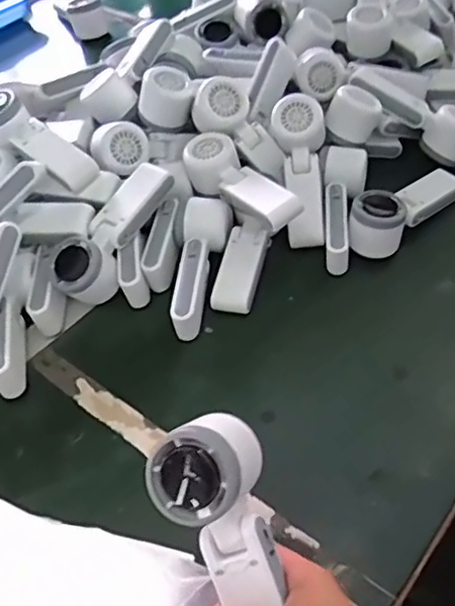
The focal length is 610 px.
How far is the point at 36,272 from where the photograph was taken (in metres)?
0.636

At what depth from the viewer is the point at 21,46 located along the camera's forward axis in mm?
1166

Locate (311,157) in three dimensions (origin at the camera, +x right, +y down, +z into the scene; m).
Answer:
(0.096, -0.163, 0.682)

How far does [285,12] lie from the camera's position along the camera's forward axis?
0.822 metres

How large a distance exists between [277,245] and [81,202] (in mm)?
214

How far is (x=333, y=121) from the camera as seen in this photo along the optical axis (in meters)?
0.716

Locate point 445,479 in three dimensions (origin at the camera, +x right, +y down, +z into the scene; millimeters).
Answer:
(184, 148, 495)

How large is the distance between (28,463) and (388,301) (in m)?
0.385

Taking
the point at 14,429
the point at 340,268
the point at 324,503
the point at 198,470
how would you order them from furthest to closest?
the point at 340,268
the point at 14,429
the point at 324,503
the point at 198,470

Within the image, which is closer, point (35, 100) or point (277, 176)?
point (277, 176)

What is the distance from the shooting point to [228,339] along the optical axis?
622 millimetres

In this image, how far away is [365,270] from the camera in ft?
2.161

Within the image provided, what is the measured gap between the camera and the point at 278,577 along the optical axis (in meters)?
0.365

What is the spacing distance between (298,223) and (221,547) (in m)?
0.398

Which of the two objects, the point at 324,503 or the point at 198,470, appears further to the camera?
the point at 324,503

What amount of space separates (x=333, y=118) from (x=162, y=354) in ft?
1.120

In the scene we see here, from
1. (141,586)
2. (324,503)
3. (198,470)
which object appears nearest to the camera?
(198,470)

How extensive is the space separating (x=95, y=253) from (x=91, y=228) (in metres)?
0.042

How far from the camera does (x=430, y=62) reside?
81.8 cm

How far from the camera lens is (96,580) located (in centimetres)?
45.0

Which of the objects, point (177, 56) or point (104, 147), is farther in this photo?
point (177, 56)

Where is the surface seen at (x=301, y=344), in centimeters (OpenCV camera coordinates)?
(7.6, 4.2, 61.1)

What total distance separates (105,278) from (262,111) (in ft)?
0.923
